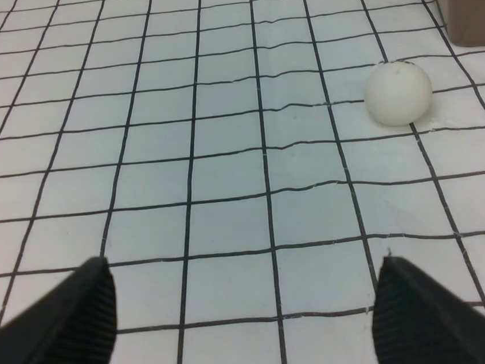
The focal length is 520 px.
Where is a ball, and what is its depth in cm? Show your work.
Location: (399, 92)
Edge pixels: (364, 93), (431, 93)
Apparent size = 431 - 364 = 67 px
Physical size: about 3.9 cm
Depth = focal length * physical size / apparent size = 520 * 3.9 / 67 = 30.3 cm
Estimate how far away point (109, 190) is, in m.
0.327
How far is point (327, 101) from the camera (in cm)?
36.3
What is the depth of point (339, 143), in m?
0.332
